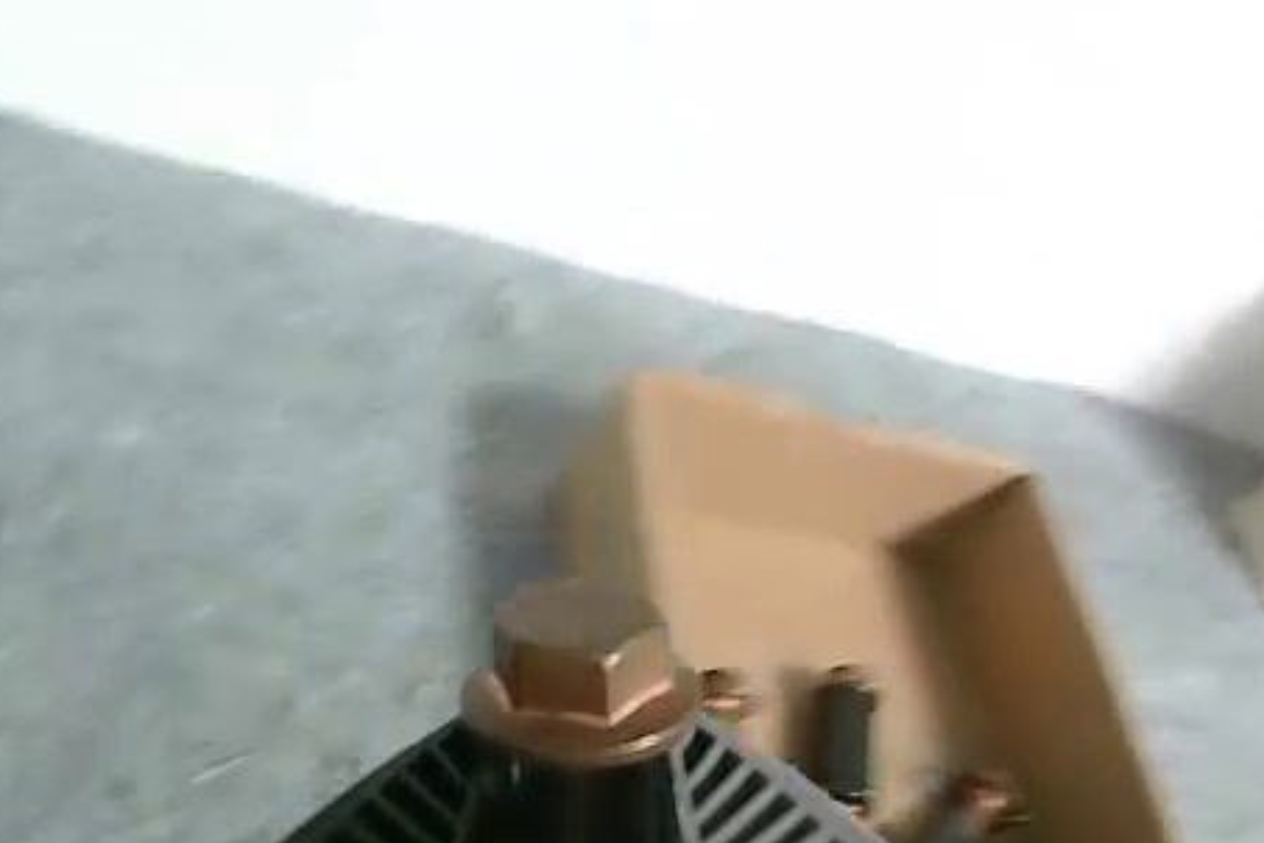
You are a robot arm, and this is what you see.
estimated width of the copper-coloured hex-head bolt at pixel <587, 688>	2 centimetres
